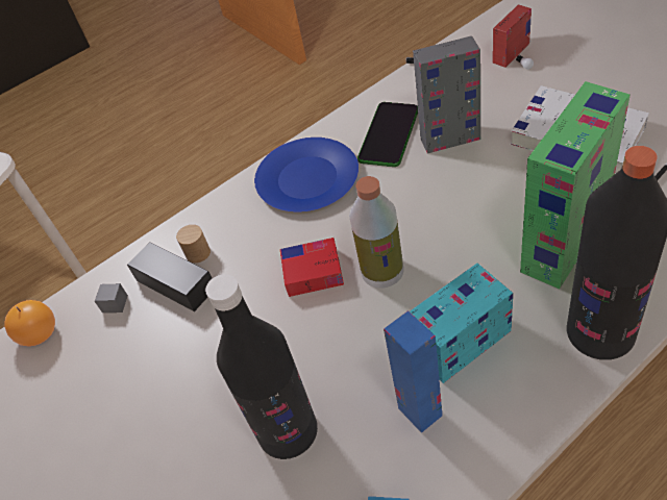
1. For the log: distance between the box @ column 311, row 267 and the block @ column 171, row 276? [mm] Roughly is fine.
200
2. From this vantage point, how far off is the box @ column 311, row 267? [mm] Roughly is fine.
1040
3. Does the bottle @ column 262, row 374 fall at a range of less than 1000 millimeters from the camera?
Yes.
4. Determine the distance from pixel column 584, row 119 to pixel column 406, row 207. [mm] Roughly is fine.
330
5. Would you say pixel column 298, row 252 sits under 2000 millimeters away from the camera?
Yes.
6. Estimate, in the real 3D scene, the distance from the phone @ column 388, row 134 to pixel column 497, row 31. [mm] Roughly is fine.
271
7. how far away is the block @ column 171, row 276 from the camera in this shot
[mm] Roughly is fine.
1054
